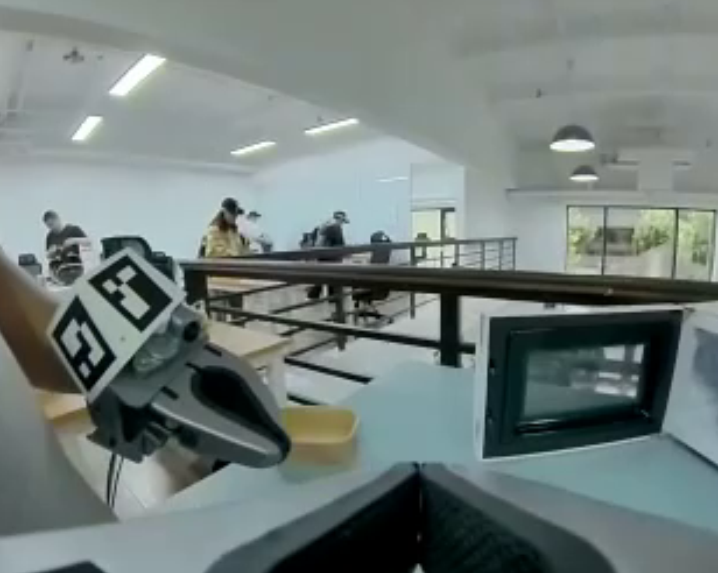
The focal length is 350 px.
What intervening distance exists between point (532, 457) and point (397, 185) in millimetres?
5076

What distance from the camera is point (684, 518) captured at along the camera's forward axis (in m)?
0.289

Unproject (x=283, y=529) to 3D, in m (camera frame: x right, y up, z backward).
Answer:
(-0.019, -0.054, -0.071)

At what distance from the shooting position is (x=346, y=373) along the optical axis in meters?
1.301

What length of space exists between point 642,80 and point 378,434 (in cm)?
524.1

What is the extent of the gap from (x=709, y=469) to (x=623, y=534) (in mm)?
621

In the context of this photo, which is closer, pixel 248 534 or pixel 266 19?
pixel 248 534

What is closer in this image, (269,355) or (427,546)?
(427,546)

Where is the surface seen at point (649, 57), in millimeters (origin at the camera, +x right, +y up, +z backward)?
(3254, 2758, -2804)

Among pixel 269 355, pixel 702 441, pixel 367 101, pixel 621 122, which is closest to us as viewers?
pixel 702 441

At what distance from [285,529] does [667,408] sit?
0.678 m

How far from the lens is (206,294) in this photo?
5.948 ft

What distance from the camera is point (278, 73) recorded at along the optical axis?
233.4 cm

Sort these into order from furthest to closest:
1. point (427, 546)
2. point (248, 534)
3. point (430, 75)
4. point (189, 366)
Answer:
1. point (430, 75)
2. point (189, 366)
3. point (427, 546)
4. point (248, 534)

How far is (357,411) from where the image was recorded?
72.2 centimetres

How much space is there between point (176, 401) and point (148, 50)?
92.84 inches

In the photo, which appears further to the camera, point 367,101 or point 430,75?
point 430,75

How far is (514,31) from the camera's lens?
10.061ft

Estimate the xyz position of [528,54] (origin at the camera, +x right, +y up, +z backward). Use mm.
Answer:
(1867, 2748, -3355)

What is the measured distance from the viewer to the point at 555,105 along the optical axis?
4.165 meters

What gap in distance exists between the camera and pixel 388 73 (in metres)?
3.077

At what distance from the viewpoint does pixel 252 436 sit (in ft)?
0.822

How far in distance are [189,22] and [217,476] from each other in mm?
2344
